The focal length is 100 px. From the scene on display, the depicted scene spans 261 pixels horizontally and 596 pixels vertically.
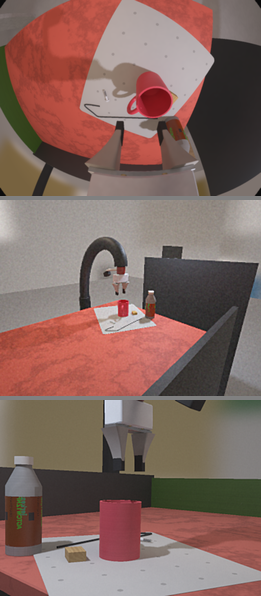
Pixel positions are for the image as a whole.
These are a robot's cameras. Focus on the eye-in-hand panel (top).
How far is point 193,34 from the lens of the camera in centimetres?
17.2

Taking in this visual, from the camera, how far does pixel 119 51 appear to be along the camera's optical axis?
21.2 centimetres

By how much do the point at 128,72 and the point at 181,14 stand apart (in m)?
0.204

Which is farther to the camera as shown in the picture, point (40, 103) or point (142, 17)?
point (40, 103)

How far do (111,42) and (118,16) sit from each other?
2.67 inches

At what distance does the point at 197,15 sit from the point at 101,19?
0.779 ft

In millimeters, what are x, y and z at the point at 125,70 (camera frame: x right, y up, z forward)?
(-12, 67, 235)

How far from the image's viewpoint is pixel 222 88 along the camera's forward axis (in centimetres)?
40.6

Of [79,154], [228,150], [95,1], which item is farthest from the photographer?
[79,154]

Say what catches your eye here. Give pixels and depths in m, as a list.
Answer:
- bolt [106, 96]: 0.267 m
- bottle [177, 132]: 0.240 m
- mug [152, 97]: 0.249 m

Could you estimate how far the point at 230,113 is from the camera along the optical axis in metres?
0.333

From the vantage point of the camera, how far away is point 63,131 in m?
0.399

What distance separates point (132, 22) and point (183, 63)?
15.7 centimetres

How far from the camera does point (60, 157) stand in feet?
1.563

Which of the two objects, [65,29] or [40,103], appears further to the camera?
[40,103]

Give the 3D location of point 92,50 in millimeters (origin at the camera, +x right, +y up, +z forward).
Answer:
(-93, 117, 212)

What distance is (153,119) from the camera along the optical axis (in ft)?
1.015

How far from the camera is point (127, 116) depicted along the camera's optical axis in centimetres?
31.0
